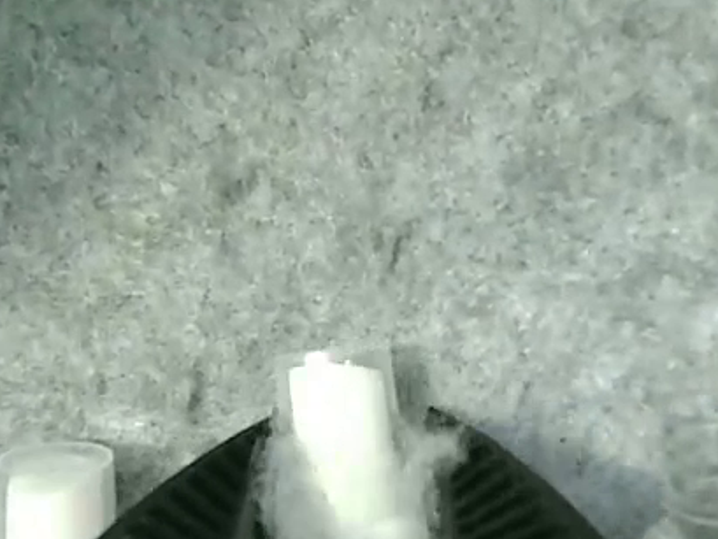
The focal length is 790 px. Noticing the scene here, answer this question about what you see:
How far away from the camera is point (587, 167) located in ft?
0.398

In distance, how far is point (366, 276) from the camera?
0.126 m

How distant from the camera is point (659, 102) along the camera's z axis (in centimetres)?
12.0

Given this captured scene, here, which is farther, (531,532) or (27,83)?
(27,83)

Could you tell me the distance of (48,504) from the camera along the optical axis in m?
0.115

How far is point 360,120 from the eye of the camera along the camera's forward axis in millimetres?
126

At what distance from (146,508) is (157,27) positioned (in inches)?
2.97

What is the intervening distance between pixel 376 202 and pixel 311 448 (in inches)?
1.56

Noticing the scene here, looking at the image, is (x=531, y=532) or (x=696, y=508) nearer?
(x=531, y=532)

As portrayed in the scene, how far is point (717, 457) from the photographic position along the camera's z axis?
11.9 centimetres

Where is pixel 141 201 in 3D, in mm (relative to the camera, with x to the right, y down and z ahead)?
(-36, -11, 131)

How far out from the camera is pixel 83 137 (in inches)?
5.18

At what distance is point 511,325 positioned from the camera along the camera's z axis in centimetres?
12.3

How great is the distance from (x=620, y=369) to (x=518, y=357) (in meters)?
0.015

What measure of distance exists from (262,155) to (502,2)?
0.043 meters

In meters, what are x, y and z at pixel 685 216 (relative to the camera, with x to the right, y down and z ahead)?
(0.048, -0.008, 0.120)

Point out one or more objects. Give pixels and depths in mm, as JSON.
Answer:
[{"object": "grey carpet", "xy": [302, 114], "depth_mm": 127}]
